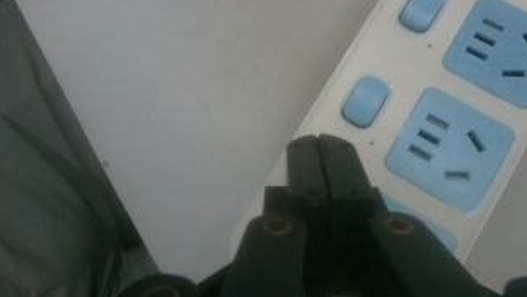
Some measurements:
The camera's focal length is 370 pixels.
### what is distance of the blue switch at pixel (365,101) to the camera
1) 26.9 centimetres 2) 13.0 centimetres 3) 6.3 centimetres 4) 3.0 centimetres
2

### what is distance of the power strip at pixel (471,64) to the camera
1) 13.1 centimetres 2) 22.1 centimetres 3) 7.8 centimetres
1

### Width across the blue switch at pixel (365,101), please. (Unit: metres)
0.012 metres

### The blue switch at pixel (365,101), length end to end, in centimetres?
1.8 centimetres

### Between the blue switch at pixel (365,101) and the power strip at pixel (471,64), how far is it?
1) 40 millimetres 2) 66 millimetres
1

